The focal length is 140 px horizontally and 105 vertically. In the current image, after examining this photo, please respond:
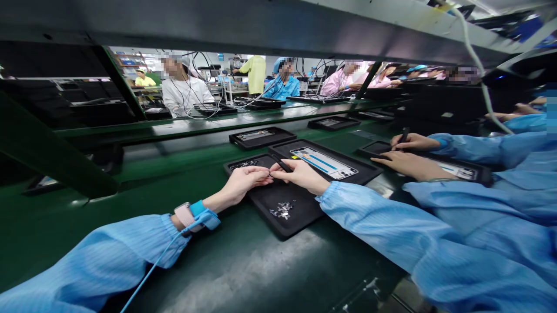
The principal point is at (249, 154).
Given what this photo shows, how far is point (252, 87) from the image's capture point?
2809mm

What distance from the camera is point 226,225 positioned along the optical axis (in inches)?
9.09

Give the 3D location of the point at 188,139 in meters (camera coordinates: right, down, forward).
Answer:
(-0.270, -0.086, 0.602)

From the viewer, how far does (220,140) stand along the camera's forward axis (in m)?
0.592

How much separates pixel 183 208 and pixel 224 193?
6.1 cm

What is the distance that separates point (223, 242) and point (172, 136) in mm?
612

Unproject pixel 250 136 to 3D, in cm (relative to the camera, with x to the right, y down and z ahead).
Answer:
(0.6, -10.1, 57.5)

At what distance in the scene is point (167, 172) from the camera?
361 mm

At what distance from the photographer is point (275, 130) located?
2.055ft

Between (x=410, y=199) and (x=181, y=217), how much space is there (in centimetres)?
46.2

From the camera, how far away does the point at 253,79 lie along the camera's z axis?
2.855 meters

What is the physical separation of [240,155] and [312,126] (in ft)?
1.557

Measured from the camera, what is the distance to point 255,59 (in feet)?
8.673

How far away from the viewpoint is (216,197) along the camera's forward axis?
0.683 ft

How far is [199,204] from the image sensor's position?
7.81 inches

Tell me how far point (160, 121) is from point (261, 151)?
0.734m

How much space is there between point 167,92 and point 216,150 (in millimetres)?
1207

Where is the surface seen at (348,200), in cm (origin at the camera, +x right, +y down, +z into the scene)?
(14.2, 8.7, 19.5)
